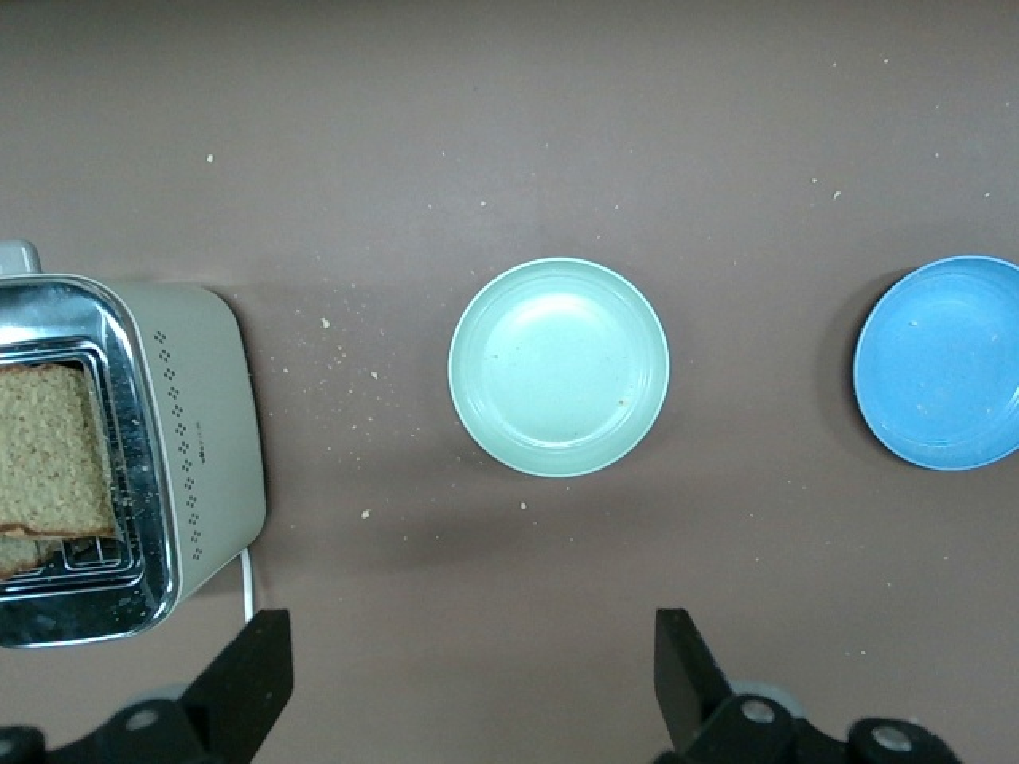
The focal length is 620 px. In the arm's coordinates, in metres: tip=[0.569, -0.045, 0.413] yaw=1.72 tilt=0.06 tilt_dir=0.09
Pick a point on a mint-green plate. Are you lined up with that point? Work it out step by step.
Mint-green plate: at (561, 349)
Spot straight below the gripper: (505, 390)
Offset right in the picture ≈ 0.053 m
Offset up in the picture ≈ 0.037 m
Picture right, in the arm's axes = (cos(yaw), sin(yaw)) = (cos(1.72), sin(1.72)) = (-0.149, 0.989)
Picture up, in the arm's axes = (-sin(yaw), cos(yaw)) = (-0.989, -0.149)
Move = offset right · picture right + offset up · picture up = 0.053 · (-0.149, 0.989) + 0.037 · (-0.989, -0.149) = (-0.044, 0.047) m
Goal = tip + move = (0.569, -0.045) + (-0.044, 0.047) = (0.525, 0.002) m
Length of the move = √((-0.044)² + 0.047²) = 0.064 m
Lined up (within 0.02 m)? 0.064 ≥ 0.02, so no
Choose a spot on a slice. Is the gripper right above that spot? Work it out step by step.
Slice: at (54, 481)
Spot straight below the gripper: (505, 390)
Offset right in the picture ≈ -0.281 m
Offset up in the picture ≈ -0.022 m
Picture right, in the arm's axes = (cos(yaw), sin(yaw)) = (cos(1.72), sin(1.72)) = (-0.149, 0.989)
Picture up, in the arm's axes = (-sin(yaw), cos(yaw)) = (-0.989, -0.149)
Move = offset right · picture right + offset up · picture up = -0.281 · (-0.149, 0.989) + (-0.022) · (-0.989, -0.149) = (0.064, -0.275) m
Goal = tip + move = (0.569, -0.045) + (0.064, -0.275) = (0.633, -0.320) m
Length of the move = √(0.064² + (-0.275)²) = 0.282 m
Lined up (within 0.02 m)? 0.282 ≥ 0.02, so no
